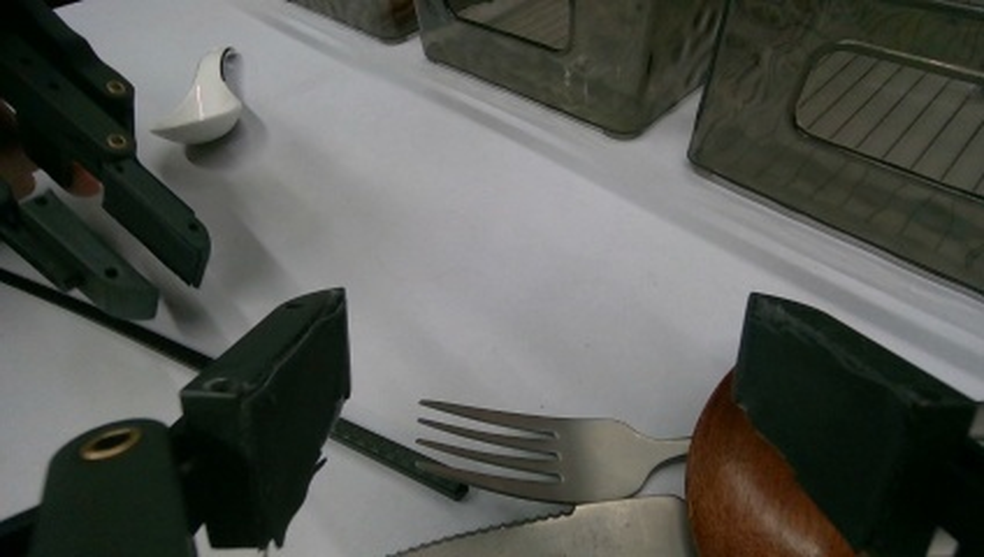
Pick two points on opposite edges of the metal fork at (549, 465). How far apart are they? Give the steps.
True span: about 2.2 cm
Edge pixels: (546, 499), (555, 418)
Span in the image = sqrt((555 - 546)^2 + (499 - 418)^2) = 81 px
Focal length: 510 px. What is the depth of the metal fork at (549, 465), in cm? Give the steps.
Depth = focal length * true span / span in the image = 510 * 2.2 / 81 = 13.9 cm
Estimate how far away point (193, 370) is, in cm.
16.9
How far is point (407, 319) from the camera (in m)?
0.175
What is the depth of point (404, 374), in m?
0.160
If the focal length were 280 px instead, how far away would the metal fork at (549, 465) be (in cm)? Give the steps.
Depth = focal length * true span / span in the image = 280 * 2.2 / 81 = 7.6 cm
